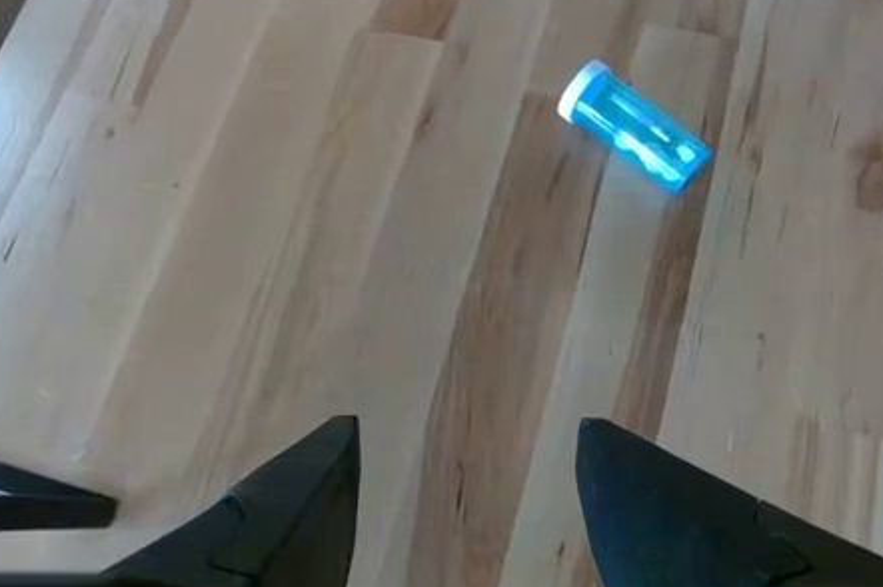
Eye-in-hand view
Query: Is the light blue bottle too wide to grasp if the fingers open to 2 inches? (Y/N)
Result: N
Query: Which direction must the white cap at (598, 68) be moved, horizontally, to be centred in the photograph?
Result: left
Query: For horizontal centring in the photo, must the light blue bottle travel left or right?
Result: left
